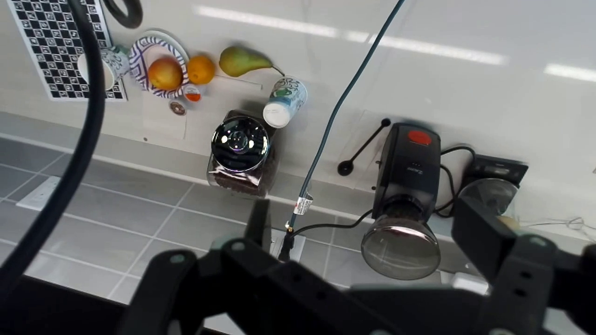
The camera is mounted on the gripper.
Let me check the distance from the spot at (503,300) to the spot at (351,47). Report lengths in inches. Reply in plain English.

The straight-line distance between the spot at (503,300) and the spot at (351,47) is 28.3 in.

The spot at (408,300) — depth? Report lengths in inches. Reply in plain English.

The spot at (408,300) appears at a camera distance of 3.6 in.

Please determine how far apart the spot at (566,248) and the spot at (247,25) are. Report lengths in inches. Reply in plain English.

The spot at (566,248) and the spot at (247,25) sit about 37.9 in from each other.

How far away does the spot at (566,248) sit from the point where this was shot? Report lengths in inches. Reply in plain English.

The estimated depth of the spot at (566,248) from the camera is 34.5 in.

